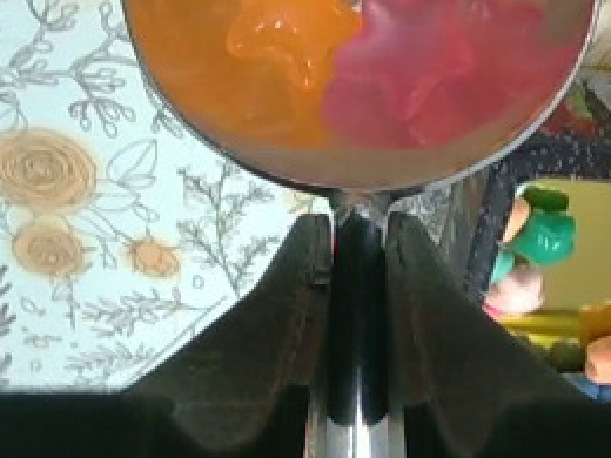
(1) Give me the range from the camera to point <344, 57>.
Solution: 11.1 cm
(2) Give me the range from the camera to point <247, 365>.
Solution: 8.7 cm
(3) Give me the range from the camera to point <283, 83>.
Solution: 11.3 cm
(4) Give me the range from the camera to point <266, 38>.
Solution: 10.9 cm
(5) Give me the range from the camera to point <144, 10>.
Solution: 10.8 cm
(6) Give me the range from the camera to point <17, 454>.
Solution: 3.4 cm
